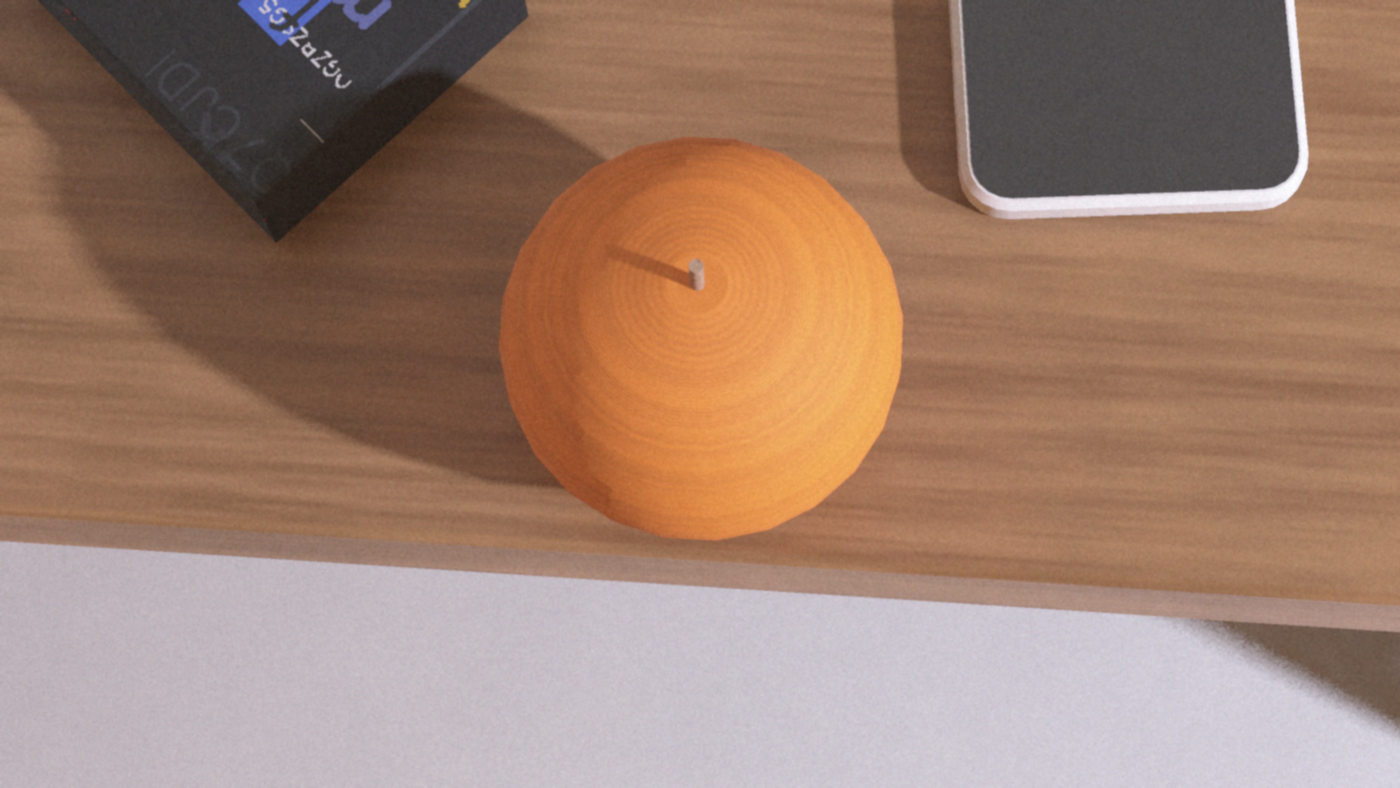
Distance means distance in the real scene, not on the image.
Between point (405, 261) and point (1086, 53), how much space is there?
0.463 feet

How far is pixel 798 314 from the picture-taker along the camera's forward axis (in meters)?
0.49

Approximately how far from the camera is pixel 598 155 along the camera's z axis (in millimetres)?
563

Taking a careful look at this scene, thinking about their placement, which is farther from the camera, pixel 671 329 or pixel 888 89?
pixel 888 89

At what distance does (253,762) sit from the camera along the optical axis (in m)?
1.24

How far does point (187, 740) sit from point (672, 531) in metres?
0.78

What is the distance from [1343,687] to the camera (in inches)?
48.67

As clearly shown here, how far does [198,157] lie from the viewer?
0.55 metres

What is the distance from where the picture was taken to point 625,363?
1.589ft

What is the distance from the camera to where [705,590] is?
4.112ft

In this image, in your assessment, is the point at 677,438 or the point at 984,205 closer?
the point at 677,438

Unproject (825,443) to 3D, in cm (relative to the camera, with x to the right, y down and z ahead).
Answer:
(2.2, 0.9, 49.4)

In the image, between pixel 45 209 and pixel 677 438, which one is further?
pixel 45 209

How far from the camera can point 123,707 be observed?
1245 mm

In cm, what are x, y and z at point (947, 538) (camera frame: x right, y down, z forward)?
(4.8, 2.8, 54.1)

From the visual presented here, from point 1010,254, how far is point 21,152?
199 mm

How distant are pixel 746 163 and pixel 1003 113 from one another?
0.08m

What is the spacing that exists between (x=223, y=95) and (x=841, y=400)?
0.454ft

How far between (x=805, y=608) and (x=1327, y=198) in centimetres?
71.0

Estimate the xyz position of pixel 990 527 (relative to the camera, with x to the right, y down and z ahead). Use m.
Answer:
(0.056, 0.026, 0.541)

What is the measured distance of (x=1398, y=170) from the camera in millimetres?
558
